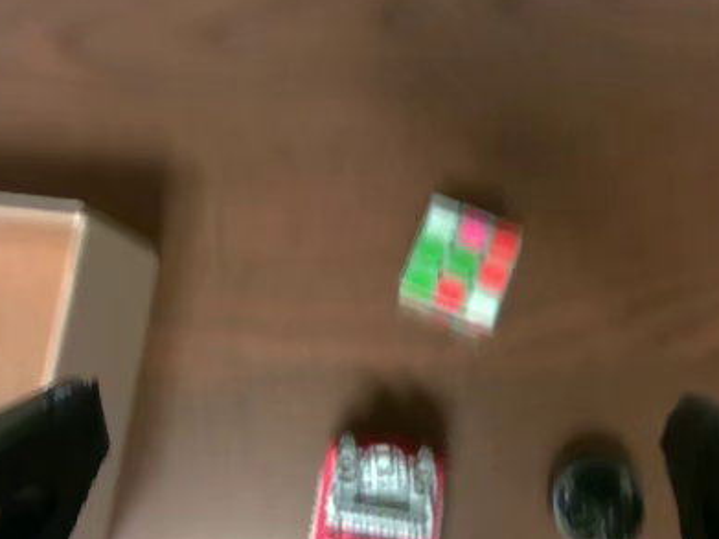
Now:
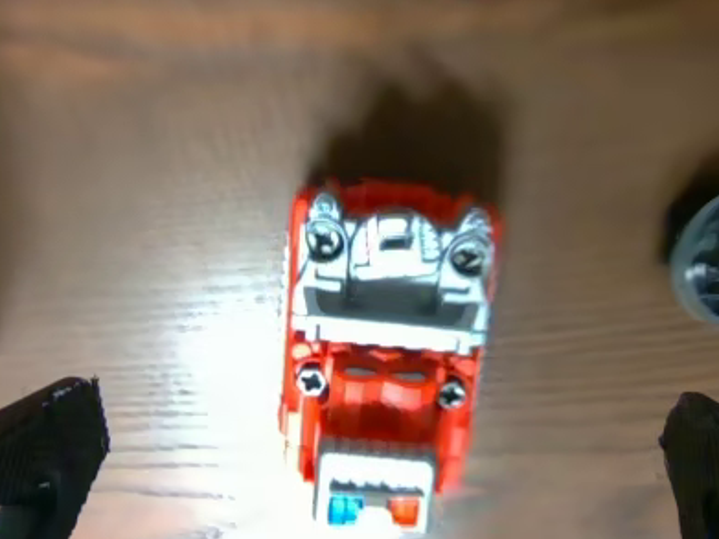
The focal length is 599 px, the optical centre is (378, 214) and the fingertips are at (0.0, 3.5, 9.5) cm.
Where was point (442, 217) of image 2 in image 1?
[410, 459]
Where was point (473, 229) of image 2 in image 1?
[426, 464]
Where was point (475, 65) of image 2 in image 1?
[433, 380]
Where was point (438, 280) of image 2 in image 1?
[407, 495]
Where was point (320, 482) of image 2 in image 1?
out of view
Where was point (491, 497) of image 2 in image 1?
out of view
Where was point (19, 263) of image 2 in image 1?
[148, 489]
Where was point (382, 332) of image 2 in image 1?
[375, 525]
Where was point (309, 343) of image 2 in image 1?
[333, 534]
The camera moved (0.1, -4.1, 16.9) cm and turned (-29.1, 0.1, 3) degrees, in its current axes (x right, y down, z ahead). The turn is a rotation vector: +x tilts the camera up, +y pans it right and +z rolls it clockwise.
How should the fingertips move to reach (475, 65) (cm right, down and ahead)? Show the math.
Match in image 1: (433, 380)
Lens distortion: small
Without the rotation = (433, 380) rotated by (29.1, -0.1, -3) degrees = (432, 66)
Parallax in x = 432 − 475 = -43 px
Pixels from centre = 432 − 378 = 54 px
Depth = (focal length × move right − pixels from centre × move ahead) ÷ parallax = (599 × 0.1 − 54 × 16.9) ÷ (-43) = (59.9 − 912.6) ÷ (-43) = -852.7 ÷ (-43) = 19.8 cm
Right of the camera = (x − centre x) × depth ÷ focal length = (475 − 378) × 19.8 ÷ 599 = 3.2 cm
Down from the camera = (y − centre y) × depth ÷ focal length = (65 − 214) × 19.8 ÷ 599 = -4.9 cm
Offset = (right, down, depth) − fingertips = (3.2, -4.9, 19.8) − (0.0, 3.5, 9.5) = (3.2, -8.4, 10.3) cm
Between the fingers? no
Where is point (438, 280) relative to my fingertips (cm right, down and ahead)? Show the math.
Match in image 1: (407, 495)
Lens distortion: small
Without the rotation = (407, 495) rotated by (29.1, -0.1, -3) degrees = (409, 171)
Parallax in y = 171 − 280 = -109 px
Pixels from centre = 171 − 214 = -43 px
Depth = (focal length × move down − pixels from centre × move ahead) ÷ parallax = (599 × (-4.1) − (-43) × 16.9) ÷ (-109) = (-2455.9 − (-726.7)) ÷ (-109) = -1729.2 ÷ (-109) = 15.9 cm
Right of the camera = (x − centre x) × depth ÷ focal length = (438 − 378) × 15.9 ÷ 599 = 1.6 cm
Down from the camera = (y − centre y) × depth ÷ focal length = (280 − 214) × 15.9 ÷ 599 = 1.8 cm
Offset = (right, down, depth) − fingertips = (1.6, 1.8, 15.9) − (0.0, 3.5, 9.5) = (1.6, -1.7, 6.4) cm
Between the fingers? no
